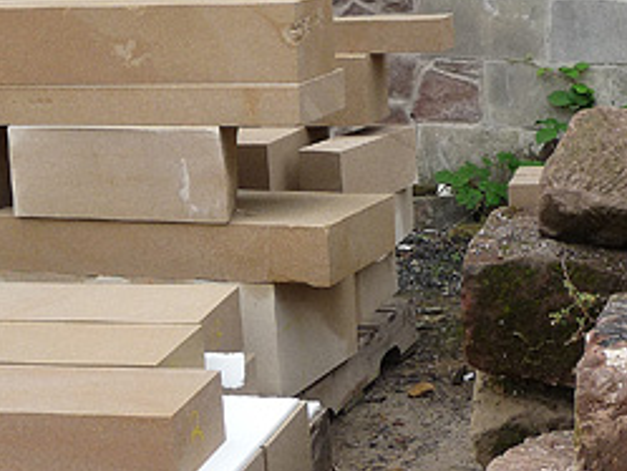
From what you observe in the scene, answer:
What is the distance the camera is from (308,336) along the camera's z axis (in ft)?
18.1

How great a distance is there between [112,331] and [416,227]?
414cm

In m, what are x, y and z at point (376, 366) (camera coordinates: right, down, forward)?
(0.25, 0.51, 6.23)

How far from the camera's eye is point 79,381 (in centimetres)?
425

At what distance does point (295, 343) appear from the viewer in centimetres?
542

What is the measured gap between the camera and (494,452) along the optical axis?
15.4 feet

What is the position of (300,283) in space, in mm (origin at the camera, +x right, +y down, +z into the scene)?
(-42, 161, 5367)

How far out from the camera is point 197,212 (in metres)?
5.26

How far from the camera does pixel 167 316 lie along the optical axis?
4.78 m

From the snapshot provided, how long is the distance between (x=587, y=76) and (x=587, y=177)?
4.09 m

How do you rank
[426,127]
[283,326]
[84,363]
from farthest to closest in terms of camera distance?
[426,127] → [283,326] → [84,363]

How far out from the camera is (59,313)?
4.86 metres

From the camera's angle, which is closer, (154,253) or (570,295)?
(570,295)

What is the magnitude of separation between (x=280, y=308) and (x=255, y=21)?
0.96 meters

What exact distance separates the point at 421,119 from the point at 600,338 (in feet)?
16.3

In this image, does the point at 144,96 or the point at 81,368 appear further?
the point at 144,96

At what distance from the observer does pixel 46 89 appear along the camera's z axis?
5.31m

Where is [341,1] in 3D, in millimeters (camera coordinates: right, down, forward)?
(149, -1243, 8554)

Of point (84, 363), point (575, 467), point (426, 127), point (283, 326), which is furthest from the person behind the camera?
point (426, 127)

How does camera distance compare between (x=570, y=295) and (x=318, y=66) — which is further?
(x=318, y=66)

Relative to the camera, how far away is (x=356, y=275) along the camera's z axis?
6001 mm

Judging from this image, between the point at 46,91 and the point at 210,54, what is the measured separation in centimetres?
59

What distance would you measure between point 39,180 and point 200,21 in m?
0.80
